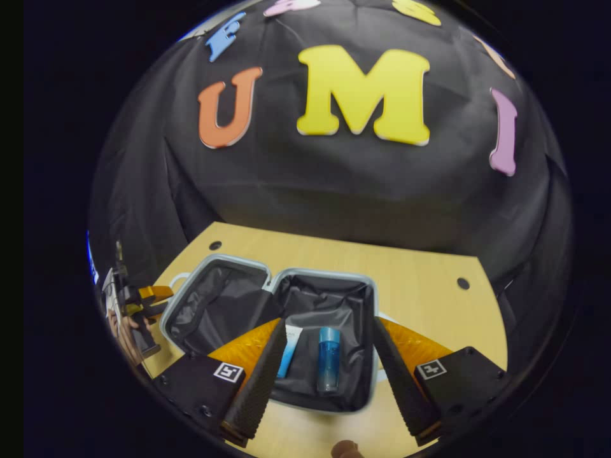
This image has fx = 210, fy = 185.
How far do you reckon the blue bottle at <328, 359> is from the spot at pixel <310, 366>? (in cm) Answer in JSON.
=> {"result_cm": 4.4}
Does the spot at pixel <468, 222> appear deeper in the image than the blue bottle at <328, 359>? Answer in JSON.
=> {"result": true}
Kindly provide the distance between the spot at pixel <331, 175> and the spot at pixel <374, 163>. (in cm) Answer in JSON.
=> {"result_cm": 13.2}
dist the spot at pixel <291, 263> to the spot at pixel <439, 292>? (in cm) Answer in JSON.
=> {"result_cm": 42.2}
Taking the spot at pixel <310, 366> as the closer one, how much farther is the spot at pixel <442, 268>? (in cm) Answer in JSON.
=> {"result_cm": 21.9}
